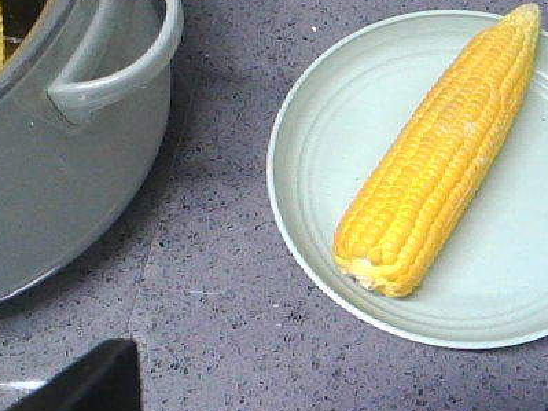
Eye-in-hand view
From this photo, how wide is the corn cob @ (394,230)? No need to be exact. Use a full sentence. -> Side to side, the width of the corn cob @ (394,230) is about 4 centimetres.
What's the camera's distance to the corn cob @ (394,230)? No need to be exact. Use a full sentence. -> The corn cob @ (394,230) is at a depth of 31 centimetres.
